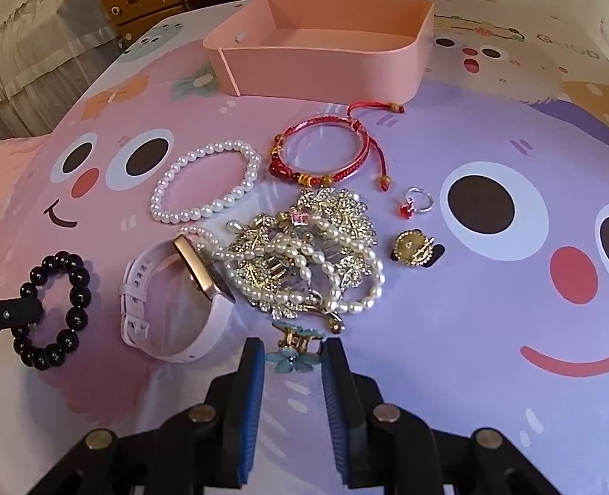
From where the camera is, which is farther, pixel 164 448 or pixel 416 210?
pixel 416 210

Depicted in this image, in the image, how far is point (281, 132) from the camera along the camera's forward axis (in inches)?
9.04

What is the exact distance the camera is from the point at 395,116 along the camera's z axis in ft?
0.71

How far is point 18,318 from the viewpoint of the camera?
157mm

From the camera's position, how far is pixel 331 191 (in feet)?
0.58

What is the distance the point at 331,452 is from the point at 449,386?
58 millimetres

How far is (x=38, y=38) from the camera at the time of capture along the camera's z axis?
872 millimetres

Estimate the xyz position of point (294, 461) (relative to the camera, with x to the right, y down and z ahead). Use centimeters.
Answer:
(-0.3, 9.2, 12.7)

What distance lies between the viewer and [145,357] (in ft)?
0.54

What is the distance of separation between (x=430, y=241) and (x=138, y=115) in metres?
0.29

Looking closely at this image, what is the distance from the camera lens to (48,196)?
26.9 cm

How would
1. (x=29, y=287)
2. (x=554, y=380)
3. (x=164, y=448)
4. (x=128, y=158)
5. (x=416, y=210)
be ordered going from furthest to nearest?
1. (x=128, y=158)
2. (x=29, y=287)
3. (x=416, y=210)
4. (x=554, y=380)
5. (x=164, y=448)

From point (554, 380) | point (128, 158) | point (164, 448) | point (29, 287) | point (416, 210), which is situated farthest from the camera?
point (128, 158)

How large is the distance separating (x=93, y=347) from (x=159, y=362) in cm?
5.4

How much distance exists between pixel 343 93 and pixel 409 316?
16.0 cm

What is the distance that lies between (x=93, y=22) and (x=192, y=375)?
1.43 m

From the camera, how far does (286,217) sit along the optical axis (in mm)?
177

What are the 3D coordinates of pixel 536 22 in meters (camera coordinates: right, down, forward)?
(0.285, -0.276, 0.276)

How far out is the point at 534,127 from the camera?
193 mm

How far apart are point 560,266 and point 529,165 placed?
70 millimetres

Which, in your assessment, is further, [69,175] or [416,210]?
[69,175]

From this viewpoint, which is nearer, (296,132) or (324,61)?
(324,61)

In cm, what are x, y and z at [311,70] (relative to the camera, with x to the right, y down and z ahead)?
(0.6, -12.3, 21.6)
